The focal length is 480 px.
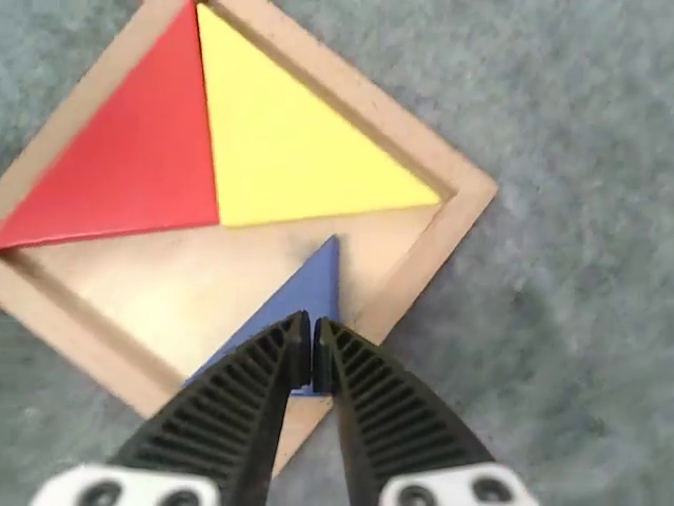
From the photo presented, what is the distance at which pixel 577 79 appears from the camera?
0.166m

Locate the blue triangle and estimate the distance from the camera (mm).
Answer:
[308,288], 154 mm

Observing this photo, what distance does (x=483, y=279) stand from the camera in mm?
164

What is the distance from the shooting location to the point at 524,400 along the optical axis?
0.164 meters

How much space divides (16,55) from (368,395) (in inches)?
6.27

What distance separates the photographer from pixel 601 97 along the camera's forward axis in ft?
0.546

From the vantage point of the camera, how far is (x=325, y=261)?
155 mm

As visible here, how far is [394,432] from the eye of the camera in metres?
0.088

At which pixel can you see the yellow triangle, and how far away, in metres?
(285, 148), 0.157 metres

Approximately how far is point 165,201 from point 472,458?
0.116 metres

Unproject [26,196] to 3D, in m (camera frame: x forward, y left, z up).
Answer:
(0.152, 0.097, 0.016)

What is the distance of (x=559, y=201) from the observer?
16.5cm

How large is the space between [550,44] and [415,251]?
8.6 centimetres

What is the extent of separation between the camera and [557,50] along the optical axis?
0.166m

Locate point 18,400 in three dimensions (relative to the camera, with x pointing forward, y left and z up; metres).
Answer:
(0.157, 0.103, -0.050)

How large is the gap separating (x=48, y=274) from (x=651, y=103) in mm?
212

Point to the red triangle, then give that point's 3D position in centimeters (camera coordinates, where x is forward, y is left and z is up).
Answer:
(138,170), at (15.3, 6.2, 2.5)
